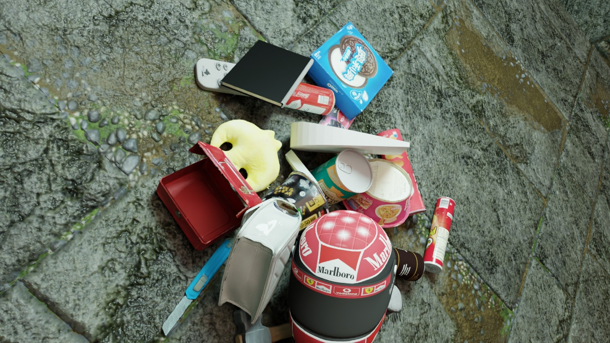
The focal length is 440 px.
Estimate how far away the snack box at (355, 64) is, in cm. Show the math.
Edges: (321, 44), (370, 101)
Actual size across the line of sight ≈ 20.4 cm
Size in the image = √((370 − 321)² + (101 − 44)²) = 75 px
Distance = focal length × actual size ÷ size in the image = 440 × 20.4 ÷ 75 = 119.7 cm
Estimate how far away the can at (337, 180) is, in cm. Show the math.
Edges: (322, 190), (369, 162)
Actual size across the line of sight ≈ 12.4 cm
Size in the image = √((369 − 322)² + (190 − 162)²) = 55 px
Distance = focal length × actual size ÷ size in the image = 440 × 12.4 ÷ 55 = 99.2 cm
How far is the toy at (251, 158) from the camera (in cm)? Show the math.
Edges: (222, 123), (275, 179)
Actual size across the line of sight ≈ 16.7 cm
Size in the image = √((275 − 222)² + (179 − 123)²) = 77 px
Distance = focal length × actual size ÷ size in the image = 440 × 16.7 ÷ 77 = 95.4 cm
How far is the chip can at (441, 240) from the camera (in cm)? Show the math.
Edges: (446, 197), (430, 272)
Actual size across the line of sight ≈ 21.0 cm
Size in the image = √((446 − 430)² + (272 − 197)²) = 77 px
Distance = focal length × actual size ÷ size in the image = 440 × 21.0 ÷ 77 = 120.0 cm
